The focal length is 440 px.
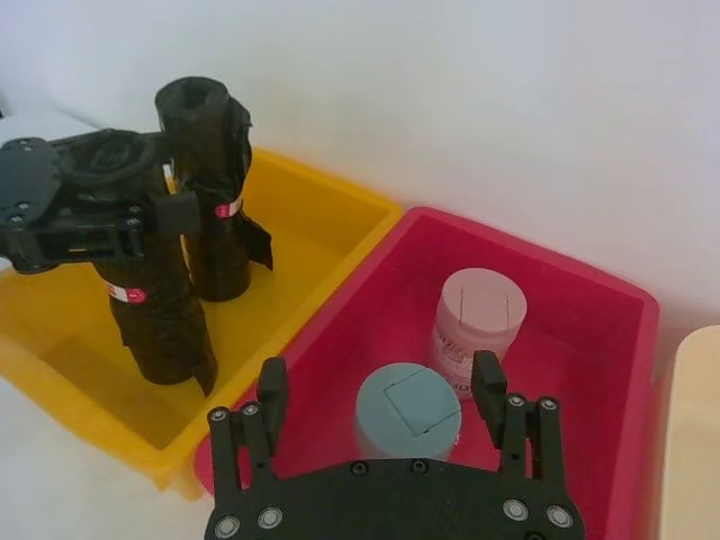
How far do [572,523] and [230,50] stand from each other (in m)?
0.40

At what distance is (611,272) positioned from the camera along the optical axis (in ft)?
1.00

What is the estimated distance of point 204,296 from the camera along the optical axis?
0.34 metres

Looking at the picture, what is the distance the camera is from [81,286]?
12.46 inches

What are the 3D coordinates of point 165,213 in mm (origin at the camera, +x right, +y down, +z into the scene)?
(-90, -26, 201)

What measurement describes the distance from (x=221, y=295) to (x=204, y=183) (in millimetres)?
101

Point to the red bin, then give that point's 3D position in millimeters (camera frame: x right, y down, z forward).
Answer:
(585,336), at (160, 48, 315)

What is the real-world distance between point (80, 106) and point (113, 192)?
1.495 feet

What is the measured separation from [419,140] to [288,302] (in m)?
0.16

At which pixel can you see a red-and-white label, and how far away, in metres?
(129, 294), 0.235 metres

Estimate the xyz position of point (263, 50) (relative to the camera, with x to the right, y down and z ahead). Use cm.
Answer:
(-7.9, -17.7, 35.3)

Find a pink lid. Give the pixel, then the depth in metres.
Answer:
(480, 307), 0.254 metres

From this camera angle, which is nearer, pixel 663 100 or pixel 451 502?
pixel 451 502

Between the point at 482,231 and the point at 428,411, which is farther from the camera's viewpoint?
the point at 482,231

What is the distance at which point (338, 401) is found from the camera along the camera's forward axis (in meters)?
0.29

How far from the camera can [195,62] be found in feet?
1.30

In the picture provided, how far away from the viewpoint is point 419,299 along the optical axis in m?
0.36

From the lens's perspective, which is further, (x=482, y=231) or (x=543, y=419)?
(x=482, y=231)

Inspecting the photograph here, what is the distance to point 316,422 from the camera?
0.28 m

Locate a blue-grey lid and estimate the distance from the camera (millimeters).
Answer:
(407,407), 204 millimeters

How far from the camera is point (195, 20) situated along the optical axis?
371mm
